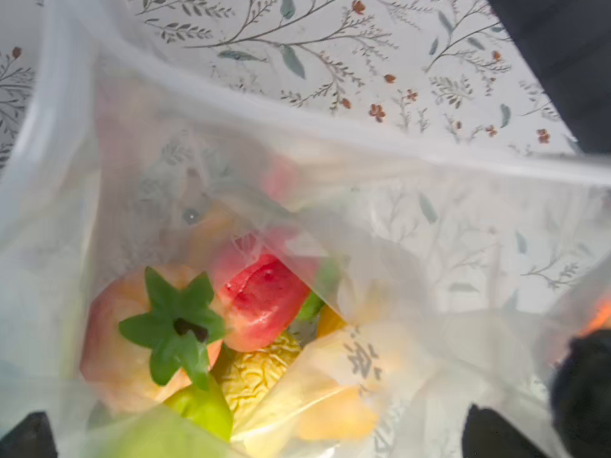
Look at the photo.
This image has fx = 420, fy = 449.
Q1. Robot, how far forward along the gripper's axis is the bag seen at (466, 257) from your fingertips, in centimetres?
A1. 24.6

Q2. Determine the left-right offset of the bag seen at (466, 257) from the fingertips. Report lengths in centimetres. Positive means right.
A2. +18.6

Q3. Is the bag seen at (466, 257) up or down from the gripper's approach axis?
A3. down

